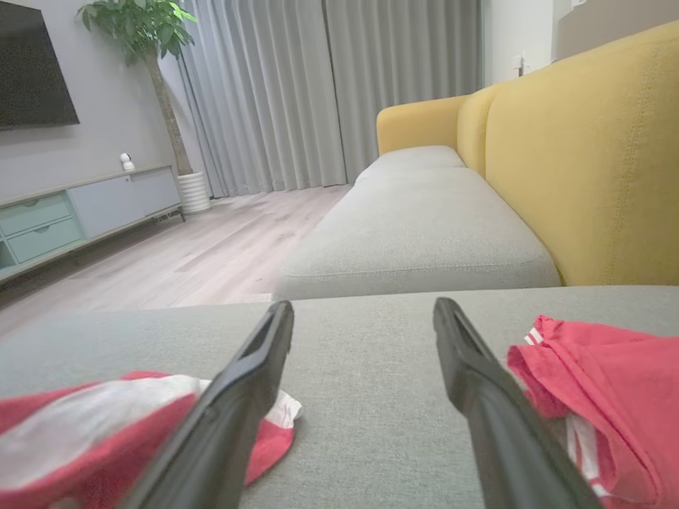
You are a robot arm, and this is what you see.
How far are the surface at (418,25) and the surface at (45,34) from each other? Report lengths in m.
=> 2.84
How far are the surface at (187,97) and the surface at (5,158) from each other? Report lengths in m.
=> 2.04
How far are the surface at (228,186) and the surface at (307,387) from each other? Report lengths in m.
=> 4.14
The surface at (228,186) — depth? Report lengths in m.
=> 4.15
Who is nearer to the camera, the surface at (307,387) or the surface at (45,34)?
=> surface at (307,387)
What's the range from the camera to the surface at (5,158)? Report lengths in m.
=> 2.20
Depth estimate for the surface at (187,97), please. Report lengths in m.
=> 3.88
